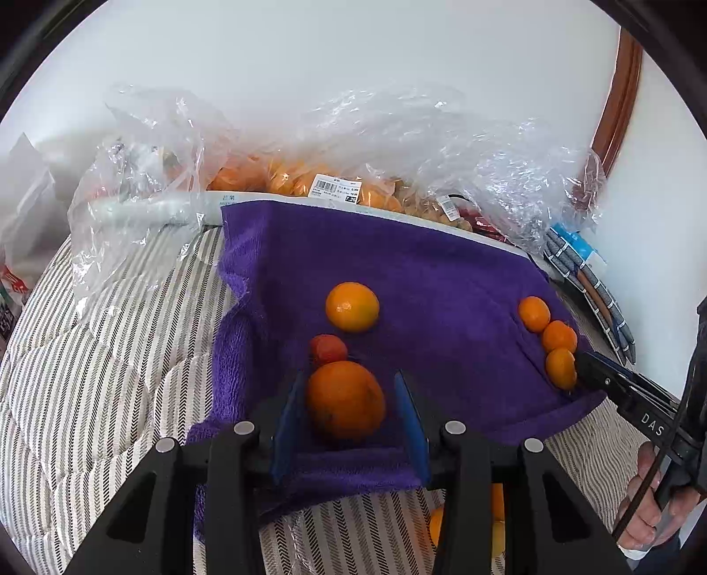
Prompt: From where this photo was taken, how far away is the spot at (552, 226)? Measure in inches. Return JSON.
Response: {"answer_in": 13.4}

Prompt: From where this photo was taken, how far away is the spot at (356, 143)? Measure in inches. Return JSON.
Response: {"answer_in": 12.5}

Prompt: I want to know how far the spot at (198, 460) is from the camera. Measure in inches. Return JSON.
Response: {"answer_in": 2.5}

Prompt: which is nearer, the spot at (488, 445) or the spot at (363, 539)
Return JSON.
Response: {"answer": "spot at (488, 445)"}

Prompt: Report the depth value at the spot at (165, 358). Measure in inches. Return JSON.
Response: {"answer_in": 5.4}

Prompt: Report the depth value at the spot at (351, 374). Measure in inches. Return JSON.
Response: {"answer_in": 4.8}

